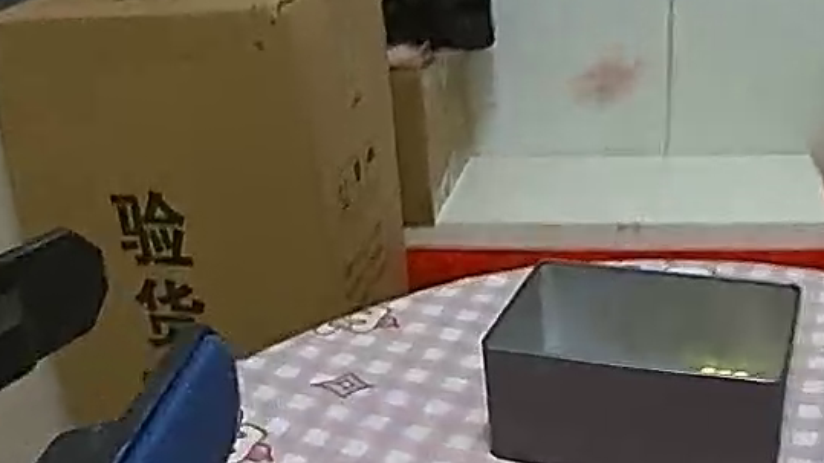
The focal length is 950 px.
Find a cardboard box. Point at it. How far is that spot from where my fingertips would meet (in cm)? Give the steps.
Where the fingertips would meet: at (540, 355), depth ≈ 12.9 cm
Cardboard box: at (430, 86), depth ≈ 143.7 cm
Forward = object depth - fingertip depth = 143.7 - 12.9 = 130.8 cm
Right of the fingertips ≈ -15.6 cm
Down from the fingertips ≈ -4.9 cm
Straight-line distance = √(forward² + right² + down²) = √(130.8² + (-15.6)² + (-4.9)²) = 131.8 cm
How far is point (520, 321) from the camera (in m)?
0.461
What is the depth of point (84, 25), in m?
1.004
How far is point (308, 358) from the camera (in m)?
0.532
